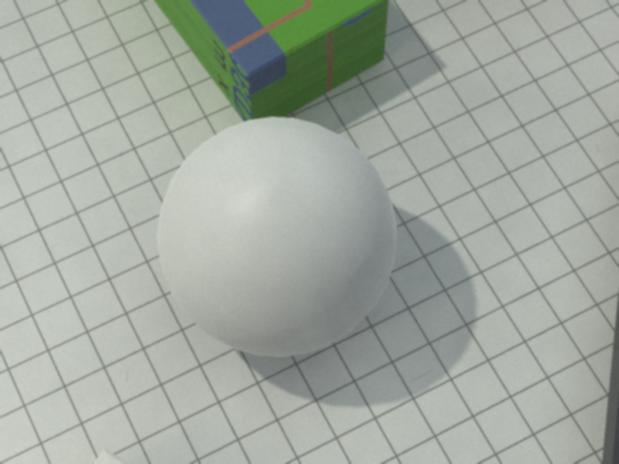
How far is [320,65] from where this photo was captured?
39.4 centimetres

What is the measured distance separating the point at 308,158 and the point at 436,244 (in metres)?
0.075

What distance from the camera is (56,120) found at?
16.12 inches

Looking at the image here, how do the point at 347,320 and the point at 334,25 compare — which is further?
the point at 334,25

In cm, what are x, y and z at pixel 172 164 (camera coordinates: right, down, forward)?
(-4.4, -2.1, 40.2)

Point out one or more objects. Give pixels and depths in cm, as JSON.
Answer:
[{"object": "ball", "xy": [277, 237], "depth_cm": 32.0}]

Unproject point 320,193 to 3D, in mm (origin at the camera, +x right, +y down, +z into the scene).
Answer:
(3, -10, 325)

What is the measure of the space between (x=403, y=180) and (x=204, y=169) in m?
0.087

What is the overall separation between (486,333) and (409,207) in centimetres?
4.7

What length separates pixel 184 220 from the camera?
1.086 feet

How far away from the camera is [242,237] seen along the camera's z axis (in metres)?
0.321

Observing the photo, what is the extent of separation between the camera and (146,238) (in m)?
0.391

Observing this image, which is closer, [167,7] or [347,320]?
[347,320]

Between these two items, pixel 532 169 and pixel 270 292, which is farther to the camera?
pixel 532 169

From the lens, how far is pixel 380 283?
1.121 ft

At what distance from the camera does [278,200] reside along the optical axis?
1.056ft

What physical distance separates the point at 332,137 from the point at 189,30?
8.9 cm

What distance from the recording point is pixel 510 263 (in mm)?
386
